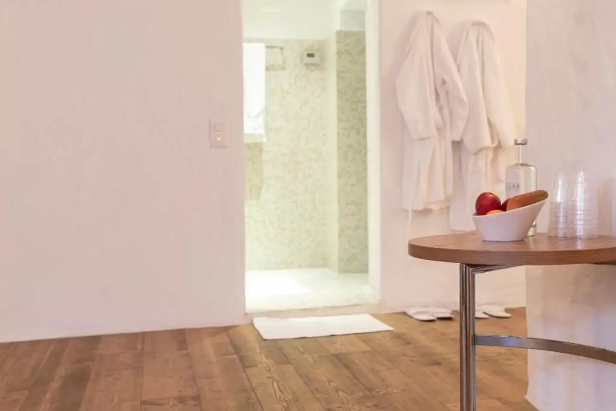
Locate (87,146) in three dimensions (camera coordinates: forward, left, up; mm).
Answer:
(3782, 999, 271)

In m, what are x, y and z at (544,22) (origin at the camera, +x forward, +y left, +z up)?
(2.34, -0.71, 0.55)

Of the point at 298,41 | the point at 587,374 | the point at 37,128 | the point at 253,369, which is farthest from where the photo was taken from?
the point at 298,41

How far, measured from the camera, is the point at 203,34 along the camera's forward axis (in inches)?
152

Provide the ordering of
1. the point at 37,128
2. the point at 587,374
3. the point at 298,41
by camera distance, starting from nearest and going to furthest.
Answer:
1. the point at 587,374
2. the point at 37,128
3. the point at 298,41

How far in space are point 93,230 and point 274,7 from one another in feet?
8.79

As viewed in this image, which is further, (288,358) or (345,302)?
(345,302)

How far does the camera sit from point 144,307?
3.86 meters

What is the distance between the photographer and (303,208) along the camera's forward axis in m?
5.98

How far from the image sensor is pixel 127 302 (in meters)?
3.84

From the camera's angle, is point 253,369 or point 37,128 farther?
point 37,128

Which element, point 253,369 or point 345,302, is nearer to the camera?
point 253,369

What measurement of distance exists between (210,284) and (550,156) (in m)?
2.05

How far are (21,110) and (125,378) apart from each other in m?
1.43

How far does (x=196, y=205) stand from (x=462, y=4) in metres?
1.72

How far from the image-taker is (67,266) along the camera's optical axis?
12.4ft

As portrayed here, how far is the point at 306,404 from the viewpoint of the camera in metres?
2.57

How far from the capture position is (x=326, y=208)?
598 centimetres

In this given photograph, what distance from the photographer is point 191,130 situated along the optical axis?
3.88 meters

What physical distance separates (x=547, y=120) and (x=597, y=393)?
813 mm

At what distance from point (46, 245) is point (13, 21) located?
3.31 ft

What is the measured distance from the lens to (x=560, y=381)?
227 centimetres

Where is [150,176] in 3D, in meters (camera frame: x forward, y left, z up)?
(3.84, 0.73, 0.14)
